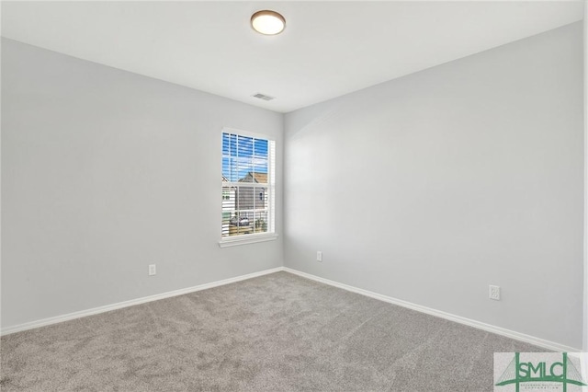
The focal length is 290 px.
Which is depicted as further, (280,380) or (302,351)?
(302,351)

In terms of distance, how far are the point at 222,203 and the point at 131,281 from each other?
139 centimetres

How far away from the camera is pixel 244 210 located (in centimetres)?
425

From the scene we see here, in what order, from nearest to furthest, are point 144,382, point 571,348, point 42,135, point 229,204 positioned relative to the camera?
point 144,382 < point 571,348 < point 42,135 < point 229,204

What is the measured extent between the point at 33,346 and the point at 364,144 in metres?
3.65

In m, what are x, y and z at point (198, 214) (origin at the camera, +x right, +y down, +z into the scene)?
(-1.20, 0.24, 3.67)

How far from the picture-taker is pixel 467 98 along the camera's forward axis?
2736 millimetres

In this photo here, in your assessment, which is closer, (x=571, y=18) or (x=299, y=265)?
(x=571, y=18)

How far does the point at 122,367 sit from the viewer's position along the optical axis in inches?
78.9

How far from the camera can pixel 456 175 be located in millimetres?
2803

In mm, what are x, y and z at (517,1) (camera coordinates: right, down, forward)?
(1535, -1334, 1992)

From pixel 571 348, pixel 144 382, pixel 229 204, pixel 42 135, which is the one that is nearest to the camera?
pixel 144 382

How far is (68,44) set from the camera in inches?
101

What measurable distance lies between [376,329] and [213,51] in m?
2.93

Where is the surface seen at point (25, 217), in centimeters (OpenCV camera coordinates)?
(-237, 19, 256)

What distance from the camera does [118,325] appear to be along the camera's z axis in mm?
2645

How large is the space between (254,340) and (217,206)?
1924 millimetres

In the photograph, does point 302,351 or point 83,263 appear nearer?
point 302,351

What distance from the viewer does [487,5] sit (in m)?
2.02

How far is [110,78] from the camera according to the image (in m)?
2.99

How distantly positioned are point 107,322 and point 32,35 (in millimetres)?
2580

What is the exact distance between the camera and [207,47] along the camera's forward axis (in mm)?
2600

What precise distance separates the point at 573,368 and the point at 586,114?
1.75 m
